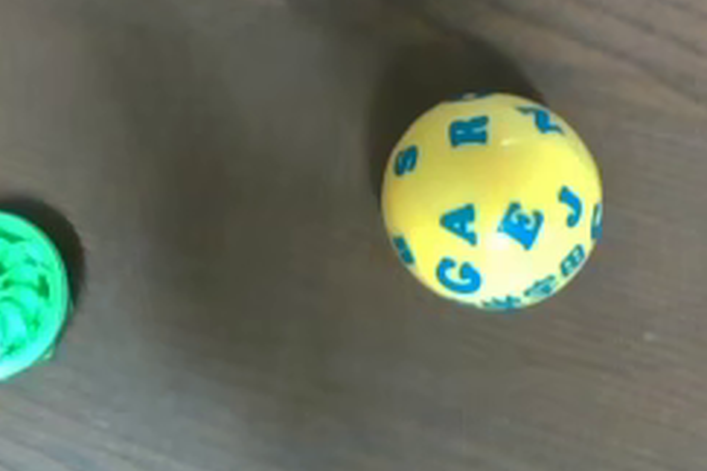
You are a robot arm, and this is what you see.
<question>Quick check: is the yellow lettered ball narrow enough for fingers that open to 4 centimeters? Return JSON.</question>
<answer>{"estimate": false}</answer>
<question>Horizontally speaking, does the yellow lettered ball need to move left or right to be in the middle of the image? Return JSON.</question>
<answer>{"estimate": "left"}</answer>
